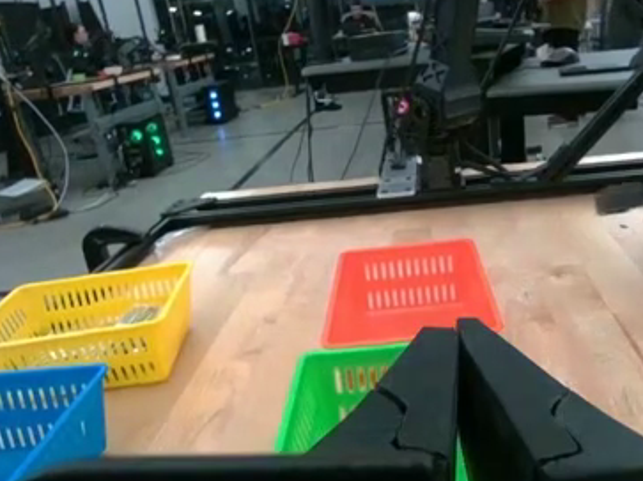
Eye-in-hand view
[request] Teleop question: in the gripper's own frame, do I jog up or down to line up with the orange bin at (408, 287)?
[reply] Go down.
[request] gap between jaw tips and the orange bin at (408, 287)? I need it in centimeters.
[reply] Distance is 38.0 centimeters.
